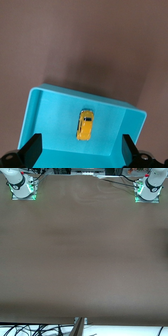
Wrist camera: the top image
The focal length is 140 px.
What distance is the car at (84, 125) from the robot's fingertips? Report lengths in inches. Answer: 10.6 inches
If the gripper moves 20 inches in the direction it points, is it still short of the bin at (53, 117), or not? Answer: No
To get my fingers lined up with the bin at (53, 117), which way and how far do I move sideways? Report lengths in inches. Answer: Left: 4.4 inches
